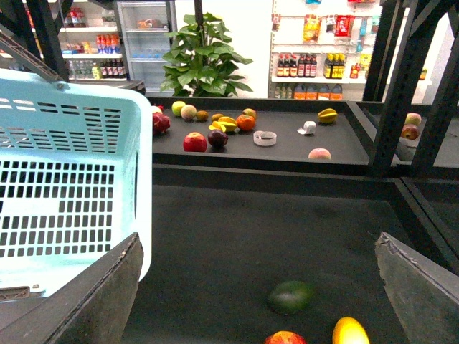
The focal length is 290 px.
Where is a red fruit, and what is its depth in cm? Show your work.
Position in the image: (161, 122)
Edges: (161, 113), (161, 133)
Span in the image = 133 - 113 = 20 px
True span ≈ 9.6 cm
Distance from the camera = focal length · true span / span in the image = 290 · 9.6 / 20 = 139.2 cm
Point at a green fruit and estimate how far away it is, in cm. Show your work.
Position in the image: (292, 295)
Edges: (268, 298), (310, 298)
Span in the image = 310 - 268 = 42 px
True span ≈ 8.1 cm
Distance from the camera = focal length · true span / span in the image = 290 · 8.1 / 42 = 55.9 cm
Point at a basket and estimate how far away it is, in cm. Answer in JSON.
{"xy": [75, 141], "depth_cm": 47.2}
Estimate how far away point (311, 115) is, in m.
1.497
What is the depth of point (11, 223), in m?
0.453
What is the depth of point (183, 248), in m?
0.701
